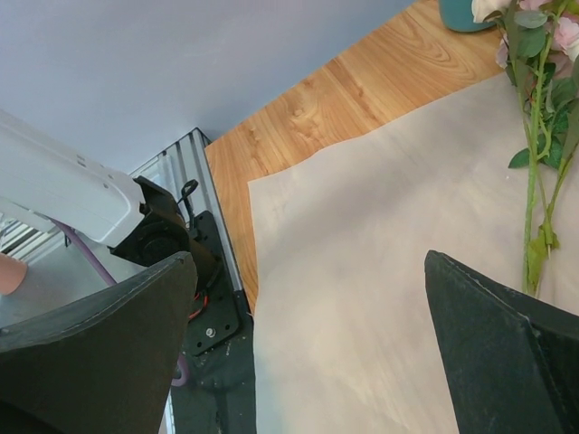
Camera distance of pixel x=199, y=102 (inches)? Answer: 26.7 inches
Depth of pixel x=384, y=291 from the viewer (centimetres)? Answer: 38.3 centimetres
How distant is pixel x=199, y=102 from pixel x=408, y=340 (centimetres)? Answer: 52.3 centimetres
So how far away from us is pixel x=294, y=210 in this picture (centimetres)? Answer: 49.6 centimetres
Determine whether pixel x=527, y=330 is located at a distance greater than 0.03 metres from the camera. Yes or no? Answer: yes
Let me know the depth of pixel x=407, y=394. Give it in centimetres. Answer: 32.7 centimetres
